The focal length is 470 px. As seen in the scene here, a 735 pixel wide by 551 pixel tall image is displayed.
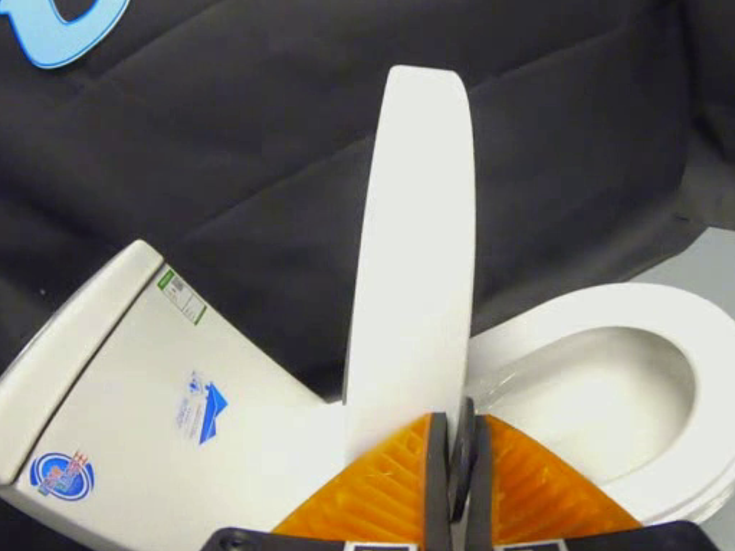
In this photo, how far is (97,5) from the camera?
1.966 ft

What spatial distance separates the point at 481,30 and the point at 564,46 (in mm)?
170

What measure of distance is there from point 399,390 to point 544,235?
33.76 inches

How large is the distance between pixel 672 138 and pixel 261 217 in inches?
35.25

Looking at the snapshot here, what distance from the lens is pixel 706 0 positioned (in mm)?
631

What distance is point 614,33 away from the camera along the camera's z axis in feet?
2.319

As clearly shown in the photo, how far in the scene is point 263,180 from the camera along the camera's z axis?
2.583 ft

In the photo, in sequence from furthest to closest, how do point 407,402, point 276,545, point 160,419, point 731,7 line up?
point 731,7 > point 160,419 > point 407,402 > point 276,545

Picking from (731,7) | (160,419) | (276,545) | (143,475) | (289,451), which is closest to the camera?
(276,545)

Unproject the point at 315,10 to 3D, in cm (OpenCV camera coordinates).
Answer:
(-10.5, -48.1, 64.9)

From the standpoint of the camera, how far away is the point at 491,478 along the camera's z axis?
4.15 inches

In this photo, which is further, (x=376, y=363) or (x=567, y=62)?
(x=567, y=62)

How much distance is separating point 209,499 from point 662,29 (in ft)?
3.729

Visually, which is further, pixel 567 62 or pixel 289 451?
pixel 567 62

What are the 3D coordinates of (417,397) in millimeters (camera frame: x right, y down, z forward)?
(15, 45, 146)

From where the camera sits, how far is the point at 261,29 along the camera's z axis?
65.8 cm

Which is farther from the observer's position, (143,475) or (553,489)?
(143,475)

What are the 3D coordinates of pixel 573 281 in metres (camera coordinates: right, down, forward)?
(0.459, 0.022, 0.990)

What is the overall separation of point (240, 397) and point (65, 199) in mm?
629

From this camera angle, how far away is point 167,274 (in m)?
0.436

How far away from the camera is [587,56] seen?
2.387 feet

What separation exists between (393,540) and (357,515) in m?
0.013

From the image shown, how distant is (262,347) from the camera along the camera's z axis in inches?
37.77
